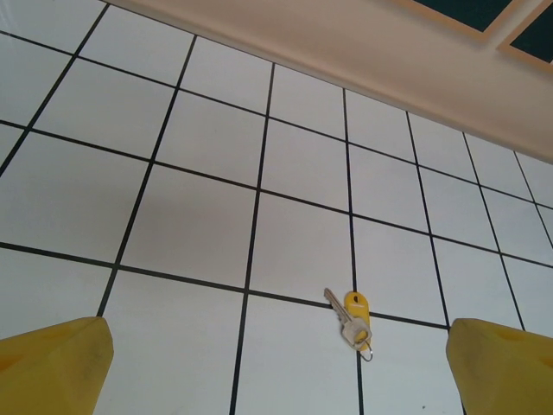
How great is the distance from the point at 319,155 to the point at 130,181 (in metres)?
0.197

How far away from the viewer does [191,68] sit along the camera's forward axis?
378 mm

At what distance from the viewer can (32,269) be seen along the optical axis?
231 mm

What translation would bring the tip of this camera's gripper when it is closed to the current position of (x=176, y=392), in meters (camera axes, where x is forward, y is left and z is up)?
(0.130, 0.066, -0.086)

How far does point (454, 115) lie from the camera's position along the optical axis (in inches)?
20.80

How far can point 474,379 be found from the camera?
0.272 feet

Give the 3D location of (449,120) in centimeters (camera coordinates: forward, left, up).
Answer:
(51.0, -26.3, 13.3)

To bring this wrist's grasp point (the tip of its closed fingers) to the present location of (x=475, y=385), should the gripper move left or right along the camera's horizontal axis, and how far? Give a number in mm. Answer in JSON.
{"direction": "right", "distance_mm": 48}

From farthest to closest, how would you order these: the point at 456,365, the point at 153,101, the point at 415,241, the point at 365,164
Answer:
1. the point at 365,164
2. the point at 415,241
3. the point at 153,101
4. the point at 456,365

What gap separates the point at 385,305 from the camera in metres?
0.311

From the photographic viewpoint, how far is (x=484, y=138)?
0.520 metres

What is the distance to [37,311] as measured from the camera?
0.720ft

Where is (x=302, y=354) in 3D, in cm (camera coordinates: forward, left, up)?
(26.4, -2.2, -11.3)

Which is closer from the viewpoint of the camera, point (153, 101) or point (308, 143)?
point (153, 101)

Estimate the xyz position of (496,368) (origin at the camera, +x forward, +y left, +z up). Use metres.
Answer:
(0.076, -0.050, -0.036)

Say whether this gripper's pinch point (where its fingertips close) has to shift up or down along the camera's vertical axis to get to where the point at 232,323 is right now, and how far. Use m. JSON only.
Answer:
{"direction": "down", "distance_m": 0.052}

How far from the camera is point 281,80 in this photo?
420 millimetres

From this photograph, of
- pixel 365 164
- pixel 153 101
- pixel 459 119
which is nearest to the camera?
pixel 153 101

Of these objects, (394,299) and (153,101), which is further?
(153,101)

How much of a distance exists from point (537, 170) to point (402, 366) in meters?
0.426

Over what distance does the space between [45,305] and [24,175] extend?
4.12 inches

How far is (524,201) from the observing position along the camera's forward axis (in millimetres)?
470

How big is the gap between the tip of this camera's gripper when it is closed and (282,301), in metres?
0.191

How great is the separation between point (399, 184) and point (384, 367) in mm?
206

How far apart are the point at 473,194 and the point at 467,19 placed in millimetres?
216

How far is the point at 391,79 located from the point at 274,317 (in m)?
0.387

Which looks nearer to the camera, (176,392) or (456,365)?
(456,365)
